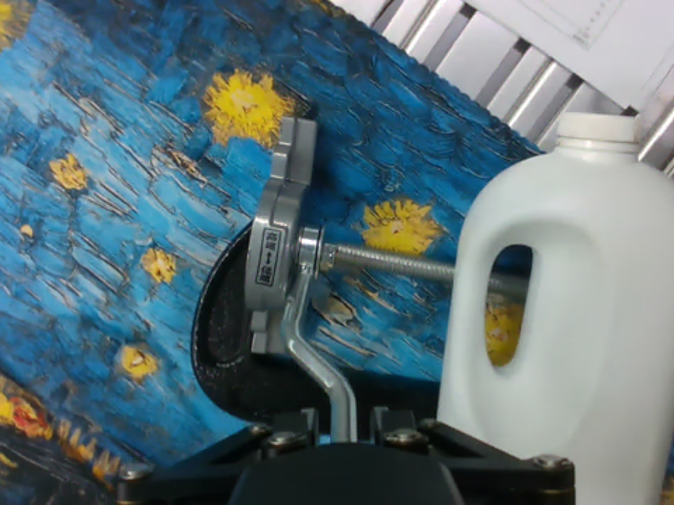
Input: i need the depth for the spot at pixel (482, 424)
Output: 333 mm.
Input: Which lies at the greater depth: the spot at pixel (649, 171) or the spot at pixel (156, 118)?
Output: The spot at pixel (156, 118).
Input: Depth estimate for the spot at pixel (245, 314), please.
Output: 407 mm.
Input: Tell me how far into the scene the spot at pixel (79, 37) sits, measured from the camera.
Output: 392 mm.
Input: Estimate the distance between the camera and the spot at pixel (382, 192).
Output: 406 mm.
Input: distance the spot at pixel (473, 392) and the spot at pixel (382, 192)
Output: 139 mm.
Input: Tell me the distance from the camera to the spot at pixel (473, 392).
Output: 339 mm.
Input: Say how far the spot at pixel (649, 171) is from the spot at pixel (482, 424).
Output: 154 mm.
